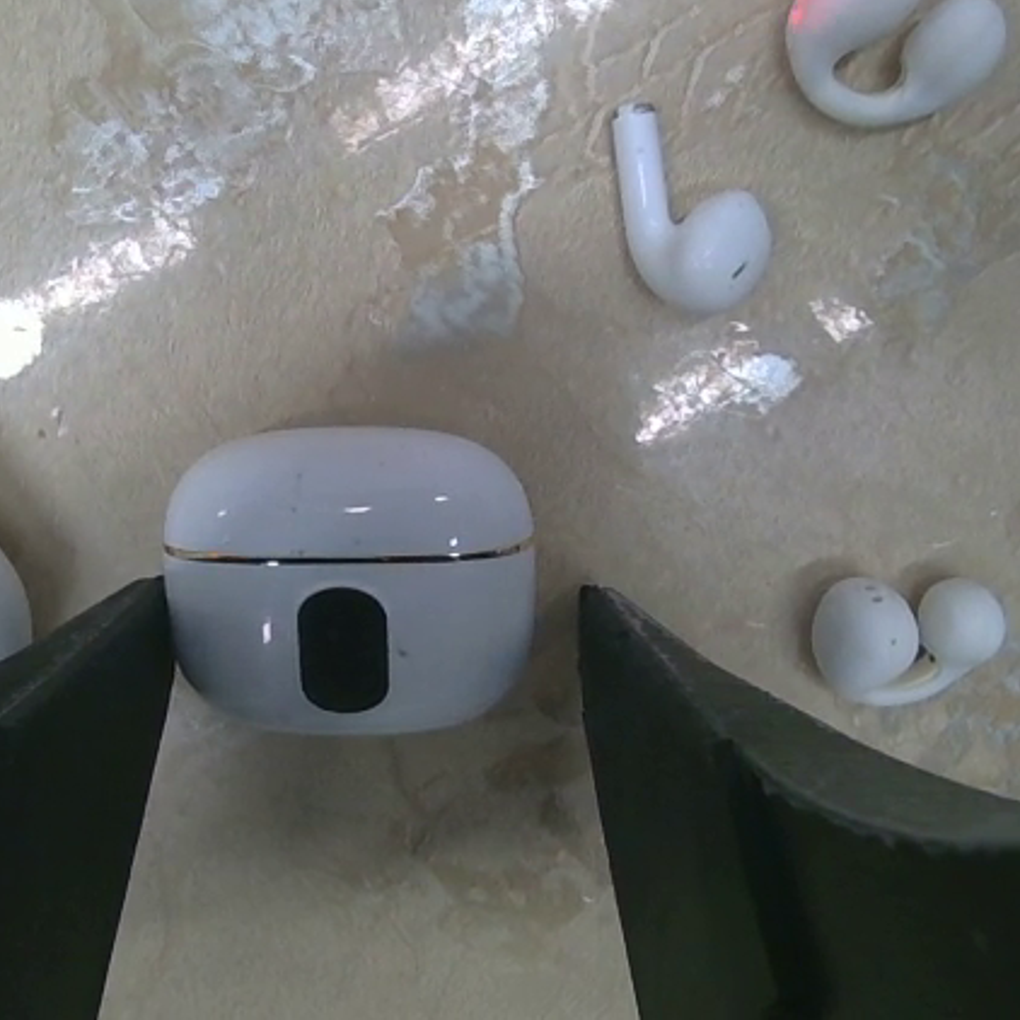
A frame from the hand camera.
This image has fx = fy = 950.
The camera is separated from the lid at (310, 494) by 12.4 cm.
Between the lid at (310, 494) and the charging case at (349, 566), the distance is 1.1 cm.
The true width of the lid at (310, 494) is 1.8 cm.
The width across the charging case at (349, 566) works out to 5.0 cm.
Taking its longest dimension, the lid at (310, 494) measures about 4.8 cm.
